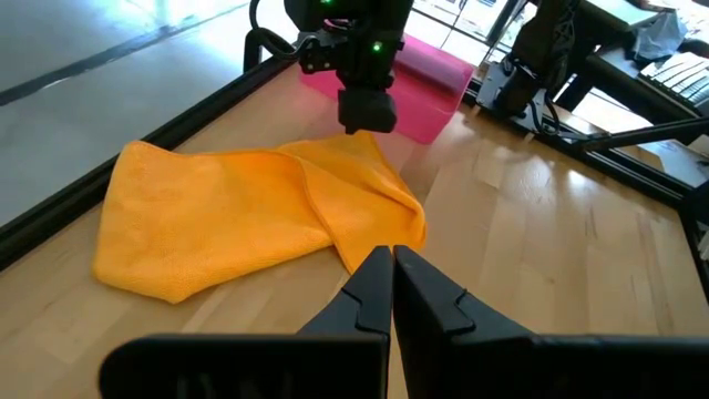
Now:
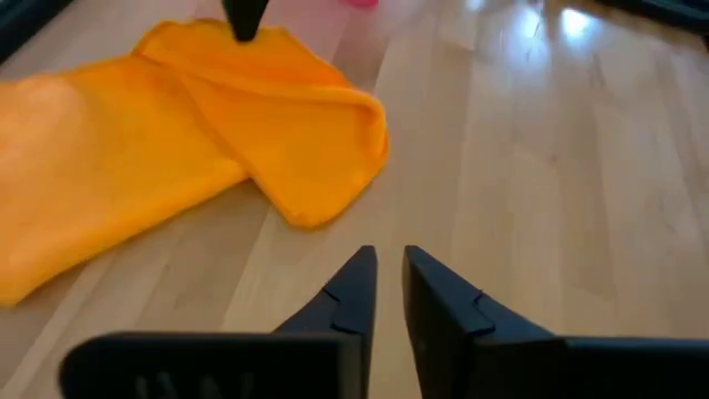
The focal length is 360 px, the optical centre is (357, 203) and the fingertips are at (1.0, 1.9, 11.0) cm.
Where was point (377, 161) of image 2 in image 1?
[417, 244]
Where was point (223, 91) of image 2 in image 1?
[323, 181]
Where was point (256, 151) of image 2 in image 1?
[337, 224]
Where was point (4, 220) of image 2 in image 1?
[178, 245]
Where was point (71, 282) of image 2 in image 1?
[206, 297]
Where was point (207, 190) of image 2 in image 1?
[304, 248]
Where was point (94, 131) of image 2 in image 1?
[234, 196]
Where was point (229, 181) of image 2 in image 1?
[319, 244]
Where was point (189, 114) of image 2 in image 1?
[297, 193]
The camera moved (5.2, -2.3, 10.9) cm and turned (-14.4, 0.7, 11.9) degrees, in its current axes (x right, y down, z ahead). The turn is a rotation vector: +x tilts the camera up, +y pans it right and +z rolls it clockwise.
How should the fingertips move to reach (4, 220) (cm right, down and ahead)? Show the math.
In image 1: (178, 245)
Lens distortion: small
Without the rotation = (178, 245) rotated by (14.4, -0.7, -11.9) degrees = (178, 191)
Parallax in x = 178 - 4 = 174 px
Pixels from centre = 178 - 357 = -179 px
Depth = (focal length · move right - pixels from centre · move ahead) / parallax = (360 · 5.2 - (-179) · 10.9) / 174 = (1872 - (-1951.1)) / 174 = 3823.1 / 174 = 22.0 cm
Right of the camera ≈ -21.8 cm
Down from the camera ≈ 1.0 cm
From the fingertips = (right, down, depth) - fingertips = (-21.8, 1.0, 22.0) - (1.0, 1.9, 11.0) = (-22.8, -0.9, 11.0) cm
Would the fingertips close on that exact spot? no
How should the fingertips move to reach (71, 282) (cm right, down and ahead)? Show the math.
In image 1: (206, 297)
Lens distortion: small
Without the rotation = (206, 297) rotated by (14.4, -0.7, -11.9) degrees = (220, 233)
Parallax in x = 220 - 71 = 149 px
Pixels from centre = 220 - 357 = -137 px
Depth = (focal length · move right - pixels from centre · move ahead) / parallax = (360 · 5.2 - (-137) · 10.9) / 149 = (1872 - (-1493.3)) / 149 = 3365.3 / 149 = 22.6 cm
Right of the camera ≈ -18.2 cm
Down from the camera ≈ 5.0 cm
From the fingertips = (right, down, depth) - fingertips = (-18.2, 5.0, 22.6) - (1.0, 1.9, 11.0) = (-19.2, 3.1, 11.6) cm
Would the fingertips close on that exact spot? no
